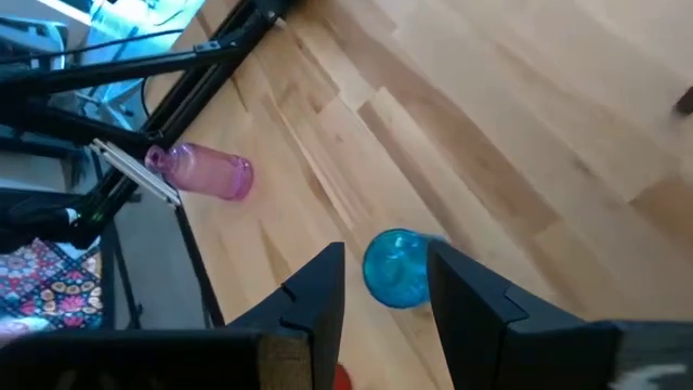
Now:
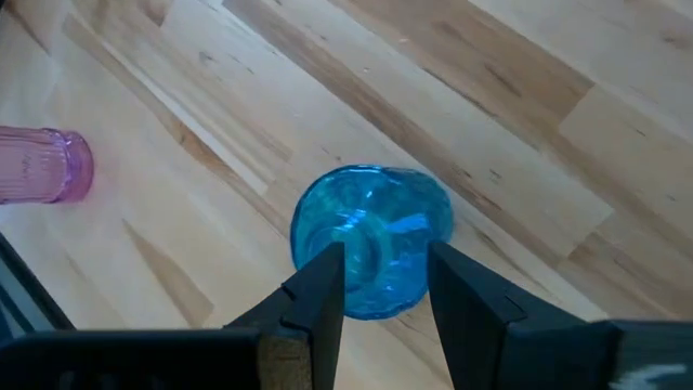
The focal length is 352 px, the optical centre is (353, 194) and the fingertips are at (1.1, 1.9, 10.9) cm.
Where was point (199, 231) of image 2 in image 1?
[304, 240]
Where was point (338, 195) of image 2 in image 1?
[393, 241]
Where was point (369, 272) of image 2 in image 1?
[395, 280]
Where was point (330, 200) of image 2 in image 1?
[389, 243]
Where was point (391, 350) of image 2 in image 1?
[398, 340]
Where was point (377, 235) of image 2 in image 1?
[405, 263]
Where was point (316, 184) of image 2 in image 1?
[384, 233]
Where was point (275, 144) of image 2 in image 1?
[366, 202]
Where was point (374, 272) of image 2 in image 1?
[397, 281]
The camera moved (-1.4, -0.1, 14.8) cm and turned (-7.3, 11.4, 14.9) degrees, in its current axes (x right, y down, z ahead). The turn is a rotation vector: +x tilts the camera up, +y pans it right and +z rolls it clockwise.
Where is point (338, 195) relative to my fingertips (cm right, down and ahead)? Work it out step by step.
In image 1: (393, 241)
Lens distortion: small, but the shift is too small to rely on once the turn is undone
Estimated depth: about 13.9 cm
Right of the camera = (x - centre x) * depth / focal length = (338 - 353) * 13.9 / 352 = -0.6 cm
Down from the camera = (y - centre y) * depth / focal length = (195 - 194) * 13.9 / 352 = 0.0 cm
Offset = (right, down, depth) - fingertips = (-0.6, 0.0, 13.9) - (1.1, 1.9, 10.9) = (-1.7, -1.9, 3.0) cm
Between the fingers? no
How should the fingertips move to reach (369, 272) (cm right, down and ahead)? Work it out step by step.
In image 1: (395, 280)
Lens distortion: small
Without the rotation = (395, 280) rotated by (7.3, -11.4, -14.9) degrees = (340, 229)
Shift in y = 229 - 272 = -43 px
Pixels from centre = 229 - 194 = 35 px
Depth = (focal length * move down - pixels from centre * move ahead) / shift = (352 * (-0.1) - 35 * 14.8) / (-43) = (-35.2 - 518) / (-43) = -553.2 / (-43) = 12.9 cm
Right of the camera = (x - centre x) * depth / focal length = (369 - 353) * 12.9 / 352 = 0.6 cm
Down from the camera = (y - centre y) * depth / focal length = (272 - 194) * 12.9 / 352 = 2.9 cm
Offset = (right, down, depth) - fingertips = (0.6, 2.9, 12.9) - (1.1, 1.9, 10.9) = (-0.5, 1.0, 2.0) cm
Between the fingers? no
